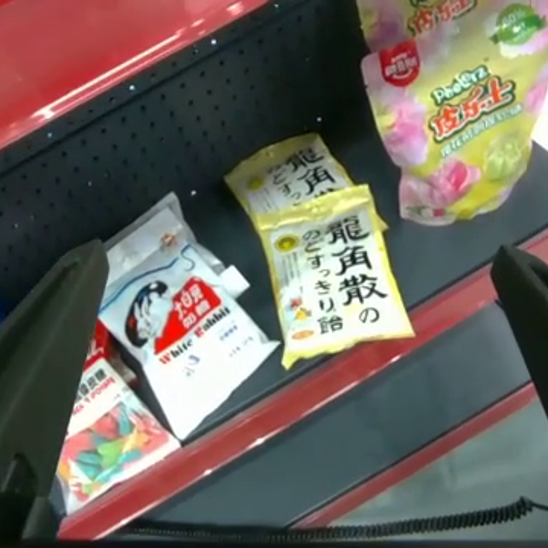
Tell me the actual length of the white snack bag at (172,317). Round it.
Answer:
roughly 7 inches
I'd like to know the width of the white snack bag at (172,317). Round it.
Answer:
roughly 5 inches
What's the spatial distance between the yellow snack bag at (335,289) and the white snack bag at (172,317)? Round it.
Answer:
roughly 7 inches
